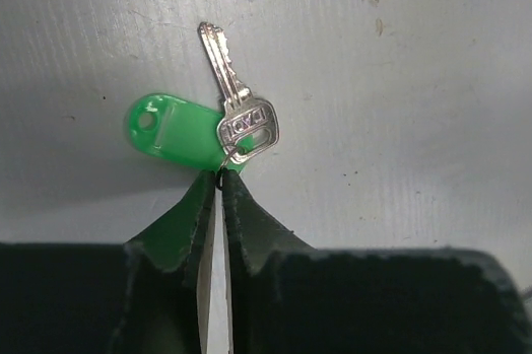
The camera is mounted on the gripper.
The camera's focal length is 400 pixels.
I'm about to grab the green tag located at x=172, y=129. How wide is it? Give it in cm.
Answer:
2.1
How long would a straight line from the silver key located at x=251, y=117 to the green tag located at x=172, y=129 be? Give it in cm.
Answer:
3.1
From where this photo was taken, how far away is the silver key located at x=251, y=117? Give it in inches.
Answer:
6.0
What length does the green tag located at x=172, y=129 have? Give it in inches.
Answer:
1.3
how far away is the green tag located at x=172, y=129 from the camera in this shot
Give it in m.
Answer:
0.140
